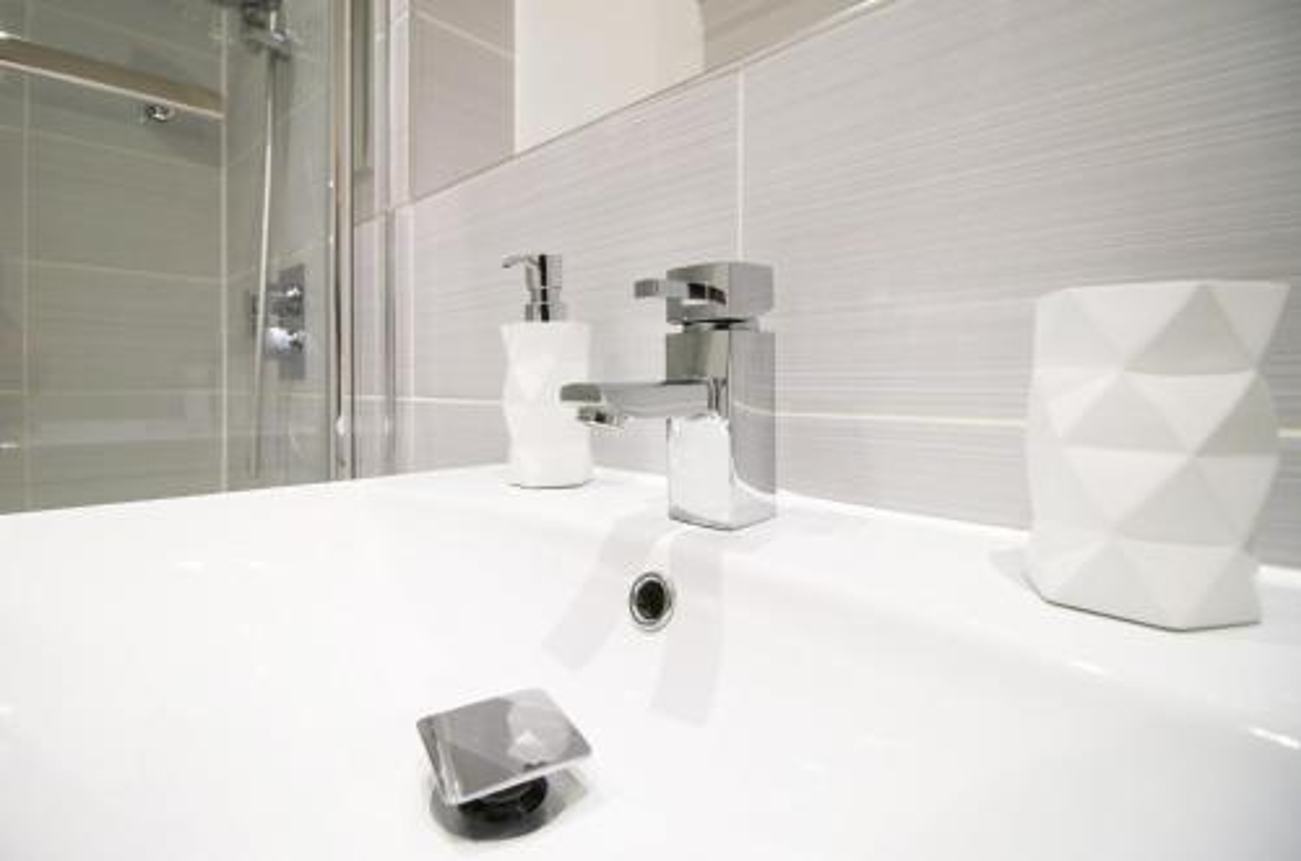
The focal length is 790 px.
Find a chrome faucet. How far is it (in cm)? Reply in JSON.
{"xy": [706, 394], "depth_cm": 43.2}
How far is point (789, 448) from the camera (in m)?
0.49
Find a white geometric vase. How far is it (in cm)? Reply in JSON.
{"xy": [1151, 448], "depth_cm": 28.8}
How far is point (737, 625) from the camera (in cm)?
37.3
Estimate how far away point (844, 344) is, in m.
0.46
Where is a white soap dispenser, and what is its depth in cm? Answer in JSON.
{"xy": [542, 383], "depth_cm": 54.4}
